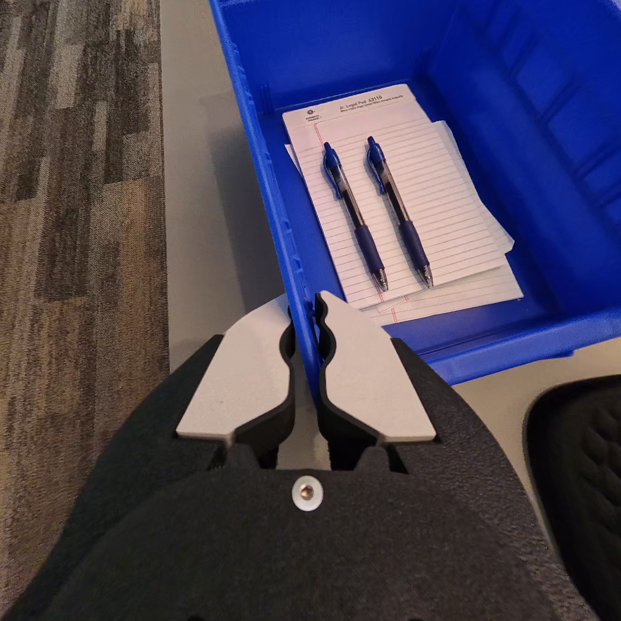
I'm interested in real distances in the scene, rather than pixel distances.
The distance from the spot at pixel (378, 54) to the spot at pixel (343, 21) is 0.04 meters.
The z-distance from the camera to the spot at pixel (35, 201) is 1.11 meters.
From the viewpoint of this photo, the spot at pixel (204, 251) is 0.22 meters away.
